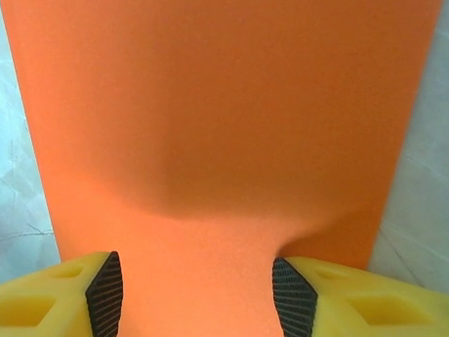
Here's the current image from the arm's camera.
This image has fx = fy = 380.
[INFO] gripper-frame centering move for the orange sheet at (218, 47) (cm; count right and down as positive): 0.3, -5.3
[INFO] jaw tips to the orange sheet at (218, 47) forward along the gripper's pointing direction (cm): 0.6
